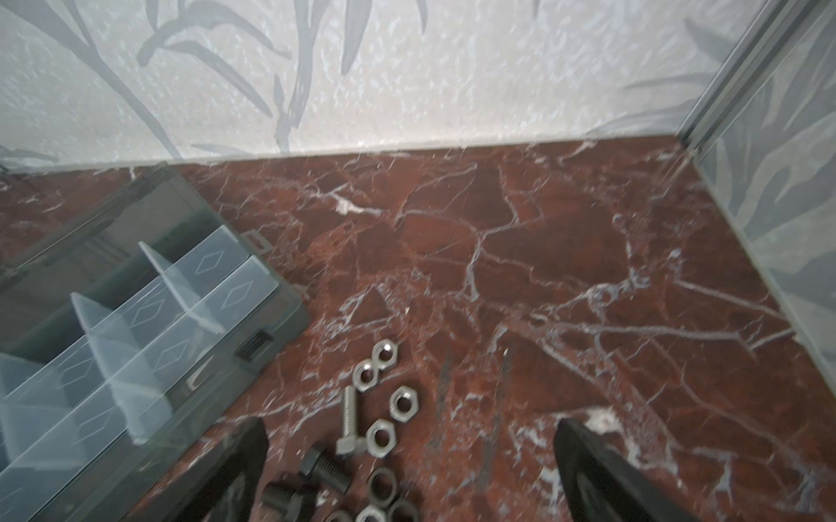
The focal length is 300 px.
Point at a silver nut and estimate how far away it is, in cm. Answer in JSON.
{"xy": [381, 430], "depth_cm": 25.3}
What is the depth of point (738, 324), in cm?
26.6
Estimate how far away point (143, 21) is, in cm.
36.4
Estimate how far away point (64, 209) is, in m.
0.461
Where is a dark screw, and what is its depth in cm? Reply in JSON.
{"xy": [318, 468], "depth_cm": 22.7}
